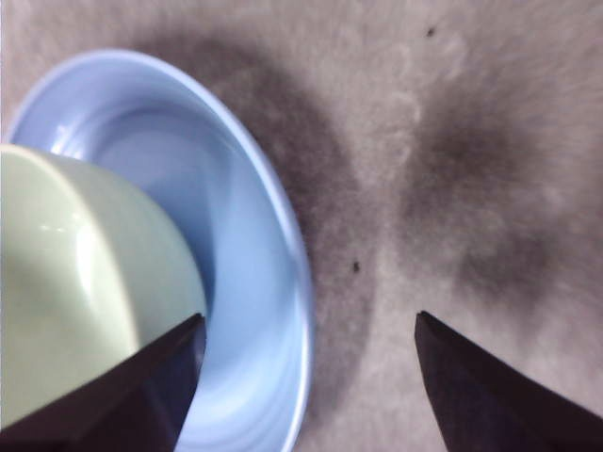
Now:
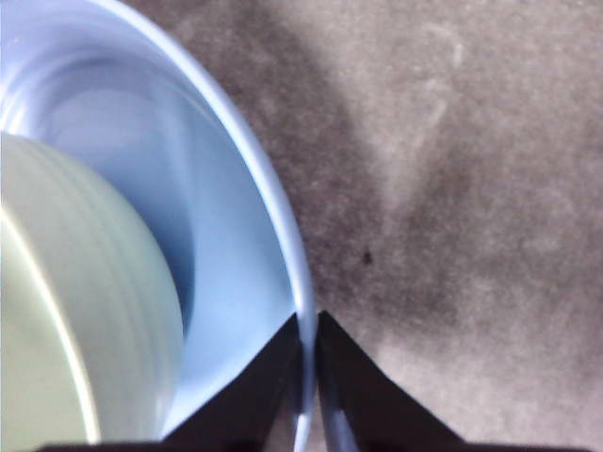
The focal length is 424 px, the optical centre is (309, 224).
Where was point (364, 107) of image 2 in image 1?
[351, 151]
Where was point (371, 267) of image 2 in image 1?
[359, 274]
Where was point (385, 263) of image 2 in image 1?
[370, 270]
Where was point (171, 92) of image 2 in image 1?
[202, 139]
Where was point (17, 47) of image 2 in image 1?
[76, 102]
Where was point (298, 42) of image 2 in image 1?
[302, 103]
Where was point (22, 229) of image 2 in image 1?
[100, 236]
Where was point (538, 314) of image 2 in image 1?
[484, 305]
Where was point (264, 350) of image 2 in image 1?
on the gripper
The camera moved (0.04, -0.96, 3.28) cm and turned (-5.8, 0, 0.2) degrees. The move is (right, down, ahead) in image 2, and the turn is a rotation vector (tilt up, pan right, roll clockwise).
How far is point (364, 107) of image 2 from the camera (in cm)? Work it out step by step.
In image 1: (351, 151)
Lens distortion: small
Corrected for the turn = (351, 151) rotated by (5.8, 0, -0.2) degrees = (352, 106)
Parallax in x = 352 − 364 = -12 px
Pixels from centre = 352 − 309 = 43 px
Depth = (focal length × move right − pixels from centre × move ahead) ÷ parallax = (424 × 0.04 − 43 × 3.28) ÷ (-12) = (16.96 − 141.04) ÷ (-12) = -124.08 ÷ (-12) = 10.3 cm
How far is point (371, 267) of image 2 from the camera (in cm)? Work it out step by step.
In image 1: (359, 274)
Lens distortion: small
Corrected for the turn = (359, 274) rotated by (5.8, 0, -0.2) degrees = (359, 231)
Parallax in y = 231 − 267 = -36 px
Pixels from centre = 231 − 224 = 7 px
Depth = (focal length × move down − pixels from centre × move ahead) ÷ parallax = (424 × (-0.96) − 7 × 3.28) ÷ (-36) = (-407.04 − 22.96) ÷ (-36) = -430 ÷ (-36) = 11.9 cm
